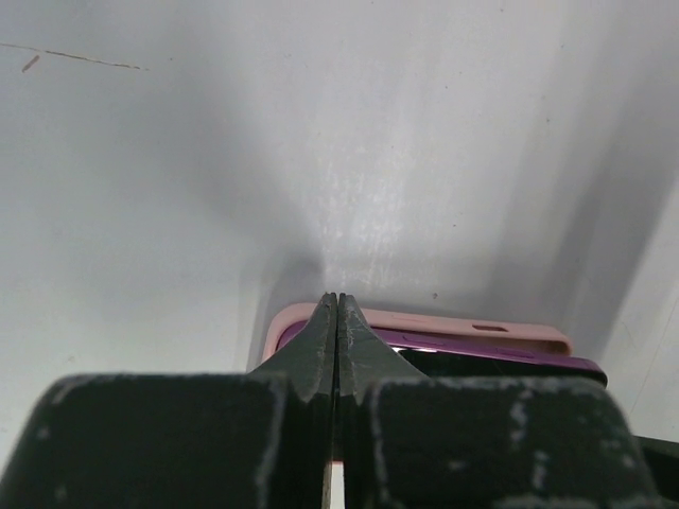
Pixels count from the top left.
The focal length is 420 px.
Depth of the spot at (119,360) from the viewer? Measured from the camera, the spot at (119,360) is 155 mm away.
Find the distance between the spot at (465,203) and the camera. The spot at (465,203) sits 173 mm from the camera.
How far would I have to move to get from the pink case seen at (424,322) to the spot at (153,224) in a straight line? From the pink case seen at (424,322) to the spot at (153,224) it is 115 mm.
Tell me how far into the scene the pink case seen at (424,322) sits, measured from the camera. The distance from the camera to the pink case seen at (424,322) is 180 mm.
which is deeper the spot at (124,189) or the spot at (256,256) In this photo, of the spot at (124,189) and the spot at (256,256), the more distant one is the spot at (256,256).
